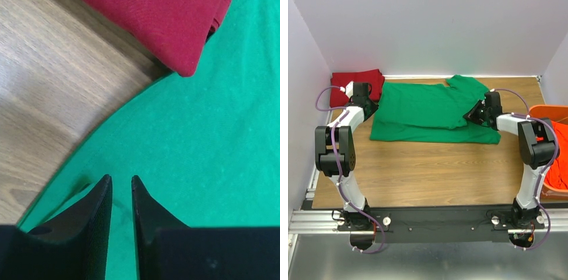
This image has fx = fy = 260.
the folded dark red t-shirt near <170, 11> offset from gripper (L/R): Right 1.2 inches
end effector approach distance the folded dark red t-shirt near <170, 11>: 3.6 inches
